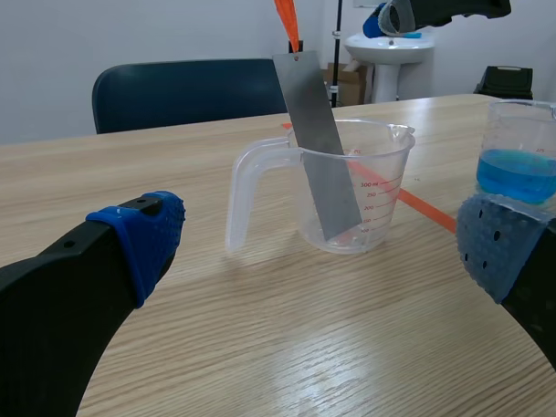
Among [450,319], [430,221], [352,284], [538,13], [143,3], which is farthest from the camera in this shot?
[538,13]

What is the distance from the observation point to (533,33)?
7.015ft

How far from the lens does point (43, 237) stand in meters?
0.307

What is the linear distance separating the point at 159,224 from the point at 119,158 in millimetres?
416

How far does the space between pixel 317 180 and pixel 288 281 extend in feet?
0.246

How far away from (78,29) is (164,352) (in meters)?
1.602

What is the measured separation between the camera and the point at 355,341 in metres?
0.209

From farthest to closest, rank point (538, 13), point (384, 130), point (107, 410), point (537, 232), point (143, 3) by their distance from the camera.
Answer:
point (538, 13) → point (143, 3) → point (384, 130) → point (107, 410) → point (537, 232)

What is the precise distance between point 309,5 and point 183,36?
74.1 centimetres

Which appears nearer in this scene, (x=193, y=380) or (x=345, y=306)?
(x=193, y=380)

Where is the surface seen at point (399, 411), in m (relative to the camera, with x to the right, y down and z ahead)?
(0.059, 0.099, 0.170)

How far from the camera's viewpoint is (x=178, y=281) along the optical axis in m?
0.257

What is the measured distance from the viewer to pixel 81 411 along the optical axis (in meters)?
0.172

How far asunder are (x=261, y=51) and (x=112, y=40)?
0.670 metres

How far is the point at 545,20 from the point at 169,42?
217.3 cm

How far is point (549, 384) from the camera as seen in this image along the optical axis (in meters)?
0.183

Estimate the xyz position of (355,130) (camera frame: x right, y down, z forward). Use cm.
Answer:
(6.5, -6.6, 30.1)

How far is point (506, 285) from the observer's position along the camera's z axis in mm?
90

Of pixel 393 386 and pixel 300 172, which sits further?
pixel 300 172

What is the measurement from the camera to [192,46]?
1.613m

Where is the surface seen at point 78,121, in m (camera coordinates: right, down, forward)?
(-0.860, -0.374, 1.557)

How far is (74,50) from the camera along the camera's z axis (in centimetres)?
143.5

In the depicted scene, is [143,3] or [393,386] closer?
[393,386]
